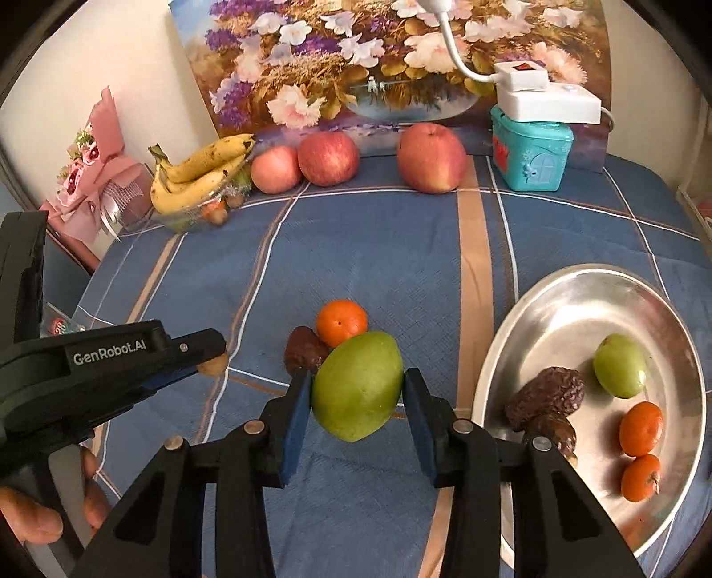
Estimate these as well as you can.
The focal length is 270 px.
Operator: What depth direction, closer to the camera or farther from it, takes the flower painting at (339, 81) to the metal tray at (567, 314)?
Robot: closer
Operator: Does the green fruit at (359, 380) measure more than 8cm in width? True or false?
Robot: false
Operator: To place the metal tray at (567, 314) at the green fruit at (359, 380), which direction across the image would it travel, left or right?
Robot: left
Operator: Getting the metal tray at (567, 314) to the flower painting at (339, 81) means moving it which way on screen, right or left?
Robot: left
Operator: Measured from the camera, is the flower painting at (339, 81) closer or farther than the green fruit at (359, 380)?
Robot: farther
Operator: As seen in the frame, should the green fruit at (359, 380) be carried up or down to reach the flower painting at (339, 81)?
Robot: up
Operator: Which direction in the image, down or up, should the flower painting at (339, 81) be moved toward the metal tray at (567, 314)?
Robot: down
